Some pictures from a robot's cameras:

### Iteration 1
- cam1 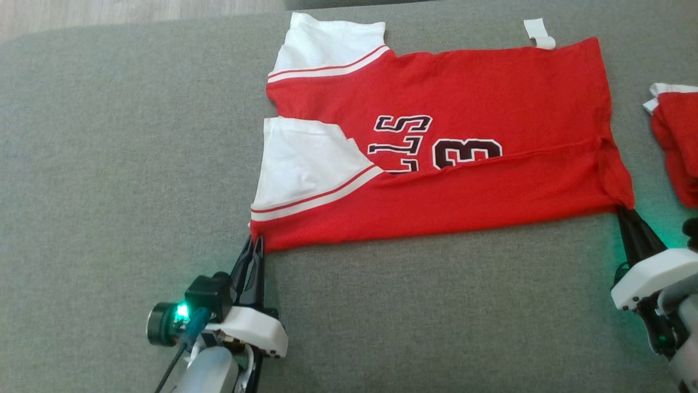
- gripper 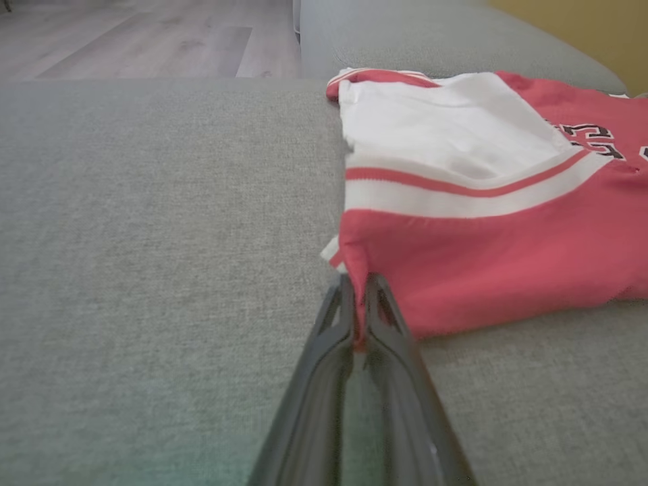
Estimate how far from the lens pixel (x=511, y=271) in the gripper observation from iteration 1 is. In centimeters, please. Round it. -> 11 centimeters

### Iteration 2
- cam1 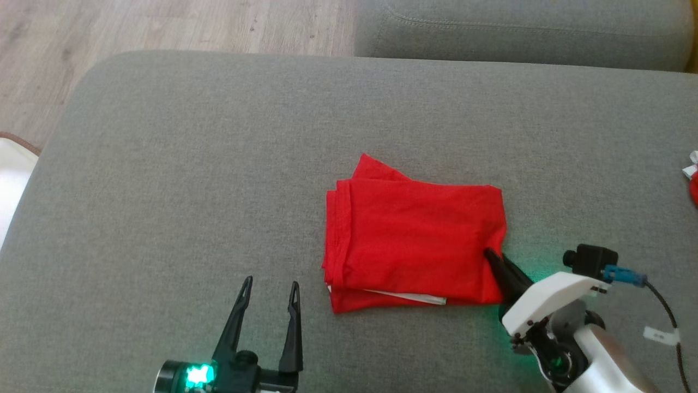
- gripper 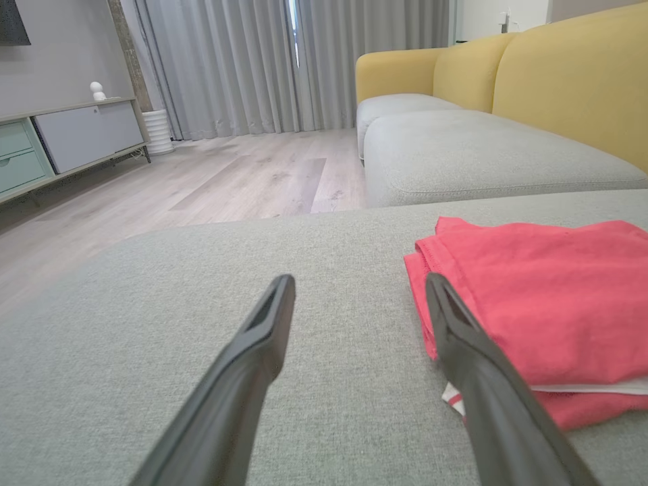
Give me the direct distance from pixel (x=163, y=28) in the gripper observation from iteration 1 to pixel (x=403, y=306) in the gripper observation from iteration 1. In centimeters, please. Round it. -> 226 centimeters
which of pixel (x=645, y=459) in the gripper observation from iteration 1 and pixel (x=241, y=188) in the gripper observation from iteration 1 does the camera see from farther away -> Pixel (x=241, y=188) in the gripper observation from iteration 1
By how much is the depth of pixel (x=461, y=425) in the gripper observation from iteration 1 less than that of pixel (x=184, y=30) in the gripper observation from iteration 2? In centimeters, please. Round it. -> 319 centimeters
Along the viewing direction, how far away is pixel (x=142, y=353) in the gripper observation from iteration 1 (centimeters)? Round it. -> 10 centimeters
